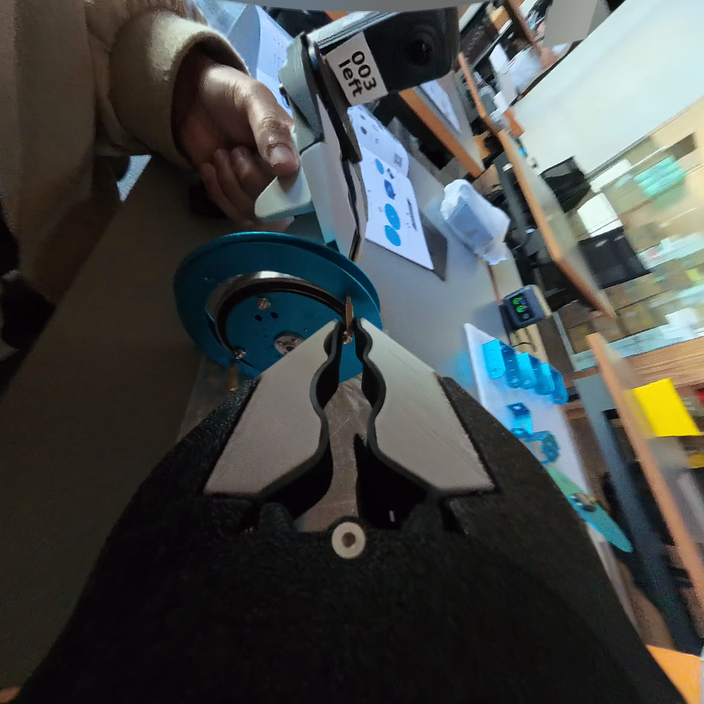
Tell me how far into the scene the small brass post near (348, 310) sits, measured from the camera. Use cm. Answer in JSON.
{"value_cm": 14.5}
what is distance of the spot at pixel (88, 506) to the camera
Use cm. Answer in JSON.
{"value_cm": 14.4}
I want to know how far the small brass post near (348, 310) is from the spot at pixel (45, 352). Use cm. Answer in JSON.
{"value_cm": 16.1}
